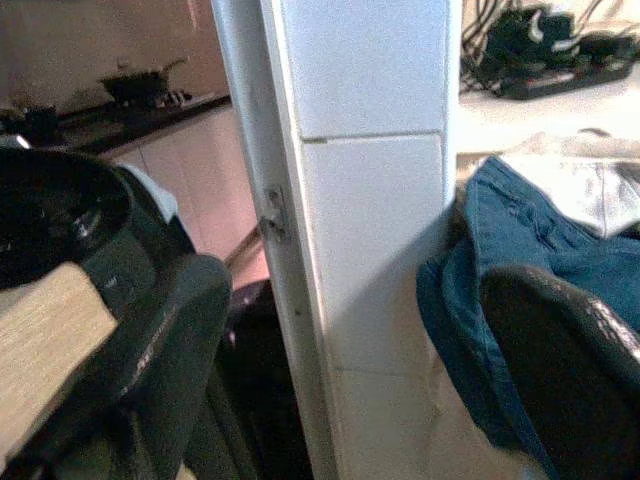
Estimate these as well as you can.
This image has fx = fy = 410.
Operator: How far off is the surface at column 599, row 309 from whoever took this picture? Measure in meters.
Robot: Maybe 0.069 meters.
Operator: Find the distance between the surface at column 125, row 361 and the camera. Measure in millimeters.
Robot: Around 60 millimeters.
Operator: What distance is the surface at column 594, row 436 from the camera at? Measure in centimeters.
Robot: 6.6 centimeters from the camera.
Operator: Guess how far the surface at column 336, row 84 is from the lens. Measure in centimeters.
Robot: 31.6 centimeters or so.
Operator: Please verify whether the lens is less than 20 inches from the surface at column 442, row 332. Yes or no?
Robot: yes
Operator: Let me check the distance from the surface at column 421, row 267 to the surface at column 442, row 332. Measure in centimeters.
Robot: About 5.3 centimeters, straight-line.
